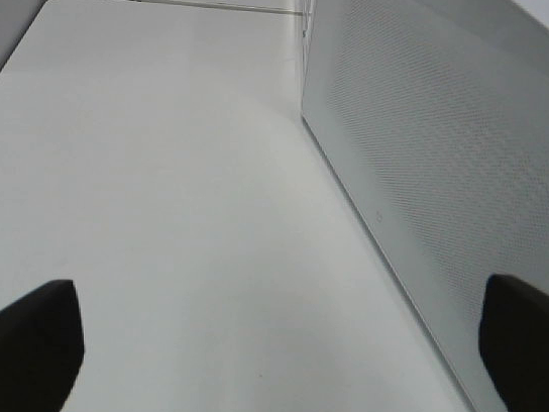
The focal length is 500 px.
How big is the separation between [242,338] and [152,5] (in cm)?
47.6

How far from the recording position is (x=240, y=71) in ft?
1.875

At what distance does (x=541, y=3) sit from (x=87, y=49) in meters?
0.501

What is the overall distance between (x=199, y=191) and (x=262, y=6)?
329 mm

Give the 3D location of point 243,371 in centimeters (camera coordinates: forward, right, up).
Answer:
(35.5, -2.1, -11.5)

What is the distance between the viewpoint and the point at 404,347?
0.370 metres

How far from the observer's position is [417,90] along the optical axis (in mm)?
319

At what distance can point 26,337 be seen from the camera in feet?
0.323

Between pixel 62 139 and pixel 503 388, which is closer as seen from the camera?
pixel 503 388

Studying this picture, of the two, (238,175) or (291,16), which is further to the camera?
(291,16)

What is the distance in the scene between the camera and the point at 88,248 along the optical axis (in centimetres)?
41.2

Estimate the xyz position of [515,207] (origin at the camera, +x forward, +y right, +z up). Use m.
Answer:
(0.264, 0.128, -0.001)

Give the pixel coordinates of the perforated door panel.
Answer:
[449,166]

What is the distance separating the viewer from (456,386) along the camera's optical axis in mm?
355

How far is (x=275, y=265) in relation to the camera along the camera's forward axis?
0.410m

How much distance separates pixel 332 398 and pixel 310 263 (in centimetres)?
10.7

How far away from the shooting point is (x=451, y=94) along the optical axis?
0.290 meters
